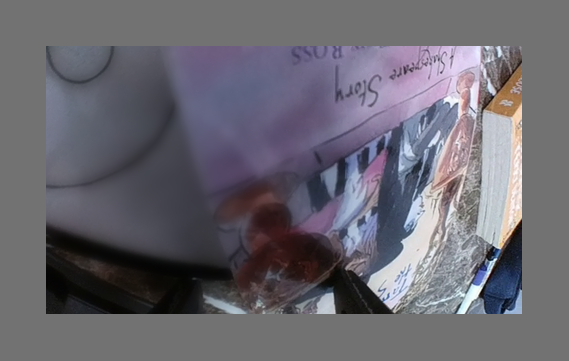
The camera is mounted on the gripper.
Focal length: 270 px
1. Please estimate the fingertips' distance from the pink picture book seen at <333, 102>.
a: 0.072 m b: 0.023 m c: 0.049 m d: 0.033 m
a
